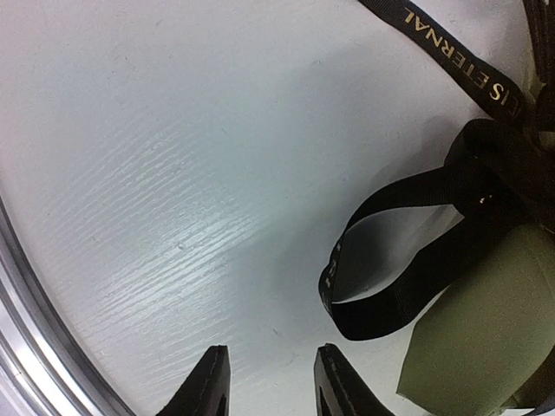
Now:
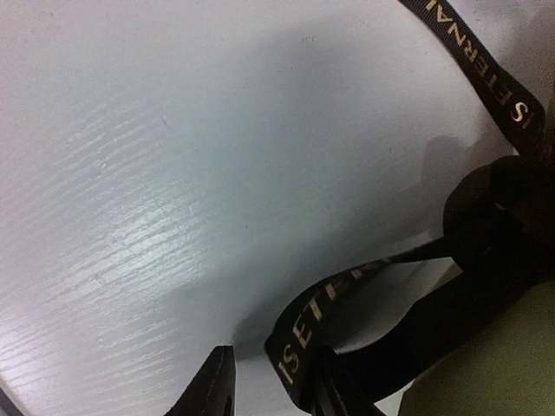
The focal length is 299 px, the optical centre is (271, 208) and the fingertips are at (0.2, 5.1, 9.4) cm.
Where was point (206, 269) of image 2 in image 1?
[261, 230]
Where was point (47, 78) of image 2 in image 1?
[131, 105]
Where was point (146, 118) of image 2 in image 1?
[211, 128]
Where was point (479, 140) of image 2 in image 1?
[466, 117]
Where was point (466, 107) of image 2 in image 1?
[450, 93]
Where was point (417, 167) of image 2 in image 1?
[417, 141]
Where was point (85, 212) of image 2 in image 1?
[169, 197]
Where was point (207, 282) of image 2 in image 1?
[262, 240]
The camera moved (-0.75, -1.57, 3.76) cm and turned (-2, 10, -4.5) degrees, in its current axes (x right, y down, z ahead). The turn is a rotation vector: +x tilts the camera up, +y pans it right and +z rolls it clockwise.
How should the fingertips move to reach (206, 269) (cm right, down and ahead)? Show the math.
Match in image 1: (261, 230)
Lens distortion: small
Corrected for the turn = (261, 230) rotated by (2, -10, 4.5) degrees = (207, 217)
Shift in y = 217 - 269 = -52 px
Pixels from centre = 217 - 208 = 9 px
Depth = (focal length * move down - pixels from centre * move ahead) / shift = (299 * (-1.57) - 9 * 3.76) / (-52) = (-469.43 - 33.84) / (-52) = -503.27 / (-52) = 9.7 cm
Right of the camera = (x - centre x) * depth / focal length = (206 - 271) * 9.7 / 299 = -2.1 cm
Down from the camera = (y - centre y) * depth / focal length = (269 - 208) * 9.7 / 299 = 2.0 cm
Offset = (right, down, depth) - fingertips = (-2.1, 2.0, 9.7) - (0.2, 5.1, 9.4) = (-2.3, -3.1, 0.3) cm
Between the fingers? no
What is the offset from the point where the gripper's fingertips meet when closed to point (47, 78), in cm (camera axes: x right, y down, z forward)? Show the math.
Match in image 1: (131, 105)
Lens distortion: too large to triangulate
Depth by eye ≈ 7.7 cm
Right of the camera ≈ -7.8 cm
Down from the camera ≈ -4.6 cm
Offset = (right, down, depth) - fingertips = (-7.8, -4.6, 7.7) - (0.2, 5.1, 9.4) = (-8.0, -9.7, -1.7) cm
Between the fingers? no
